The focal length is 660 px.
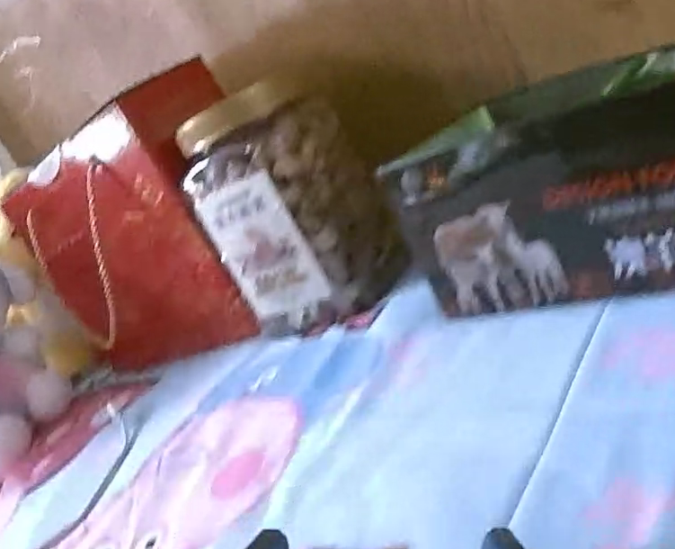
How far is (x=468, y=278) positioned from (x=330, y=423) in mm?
92

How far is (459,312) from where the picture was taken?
318mm

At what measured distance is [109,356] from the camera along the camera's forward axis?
0.57m

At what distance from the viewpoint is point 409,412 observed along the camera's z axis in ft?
0.86

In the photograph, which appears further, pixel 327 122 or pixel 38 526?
pixel 327 122

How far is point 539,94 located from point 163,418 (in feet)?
0.98

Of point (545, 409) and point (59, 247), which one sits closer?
point (545, 409)

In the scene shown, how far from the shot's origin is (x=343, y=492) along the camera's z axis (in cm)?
23.5

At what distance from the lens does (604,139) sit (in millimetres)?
234

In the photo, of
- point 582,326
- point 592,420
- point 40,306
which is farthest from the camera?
point 40,306

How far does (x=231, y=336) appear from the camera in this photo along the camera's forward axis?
19.17 inches

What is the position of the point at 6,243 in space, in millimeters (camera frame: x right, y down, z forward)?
(-306, -38, 569)

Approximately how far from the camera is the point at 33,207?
20.06 inches

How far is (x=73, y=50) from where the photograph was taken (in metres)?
0.59

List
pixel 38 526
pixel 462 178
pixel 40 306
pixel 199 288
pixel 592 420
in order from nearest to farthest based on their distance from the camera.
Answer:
pixel 592 420, pixel 462 178, pixel 38 526, pixel 199 288, pixel 40 306

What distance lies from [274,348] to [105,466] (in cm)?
13.0

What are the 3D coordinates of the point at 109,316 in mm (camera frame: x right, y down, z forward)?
(-187, 30, 528)

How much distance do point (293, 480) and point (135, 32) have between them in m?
0.45

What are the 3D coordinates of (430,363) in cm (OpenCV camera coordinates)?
(4.1, 3.9, 29.1)

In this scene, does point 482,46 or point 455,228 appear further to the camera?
point 482,46

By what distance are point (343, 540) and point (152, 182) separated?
0.991ft

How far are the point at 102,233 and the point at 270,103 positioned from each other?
17.6 cm

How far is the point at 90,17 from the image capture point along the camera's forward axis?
1.847 ft
